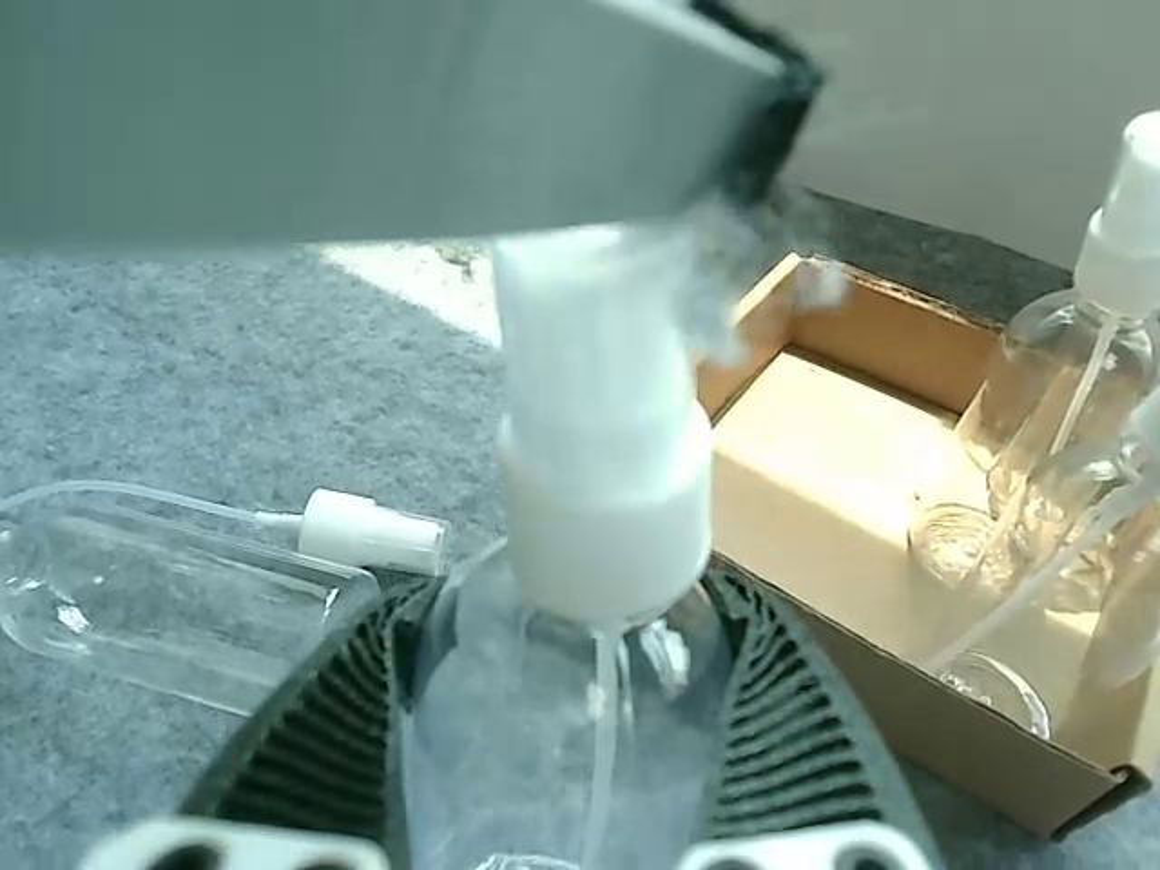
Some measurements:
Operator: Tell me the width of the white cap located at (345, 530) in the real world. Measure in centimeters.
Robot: About 1.8 cm.
